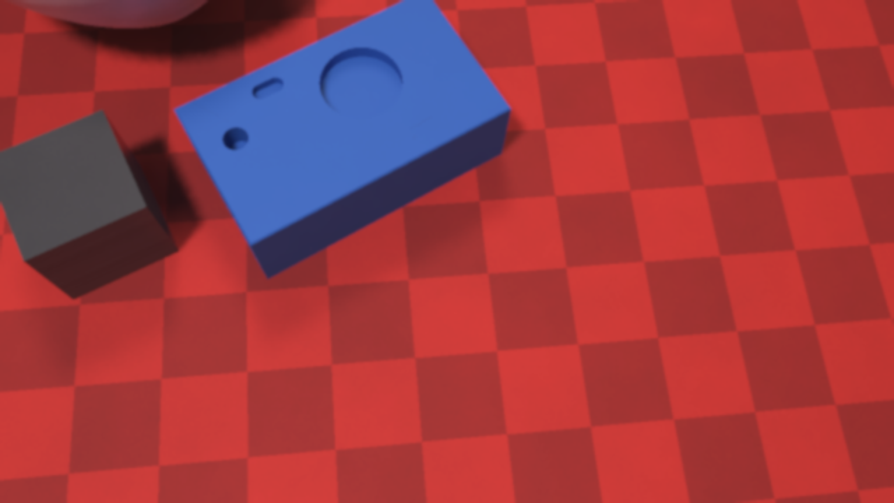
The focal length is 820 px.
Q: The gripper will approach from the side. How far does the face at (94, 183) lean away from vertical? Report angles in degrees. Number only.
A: 90
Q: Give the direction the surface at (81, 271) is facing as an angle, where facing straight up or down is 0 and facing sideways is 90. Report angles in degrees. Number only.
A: 90
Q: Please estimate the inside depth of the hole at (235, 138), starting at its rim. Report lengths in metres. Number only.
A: 0.009
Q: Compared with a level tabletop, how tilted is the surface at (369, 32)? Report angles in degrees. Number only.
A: 0
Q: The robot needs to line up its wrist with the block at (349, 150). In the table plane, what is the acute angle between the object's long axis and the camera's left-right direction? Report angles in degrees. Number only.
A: 31
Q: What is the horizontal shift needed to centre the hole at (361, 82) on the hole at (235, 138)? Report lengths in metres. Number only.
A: 0.042
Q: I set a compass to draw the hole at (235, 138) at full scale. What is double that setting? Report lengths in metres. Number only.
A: 0.008
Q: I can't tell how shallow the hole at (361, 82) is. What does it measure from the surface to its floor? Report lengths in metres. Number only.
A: 0.005
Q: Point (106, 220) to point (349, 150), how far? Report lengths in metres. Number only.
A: 0.071
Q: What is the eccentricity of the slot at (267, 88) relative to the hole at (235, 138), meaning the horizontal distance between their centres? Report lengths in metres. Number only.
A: 0.019
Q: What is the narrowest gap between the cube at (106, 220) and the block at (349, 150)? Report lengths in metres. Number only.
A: 0.018
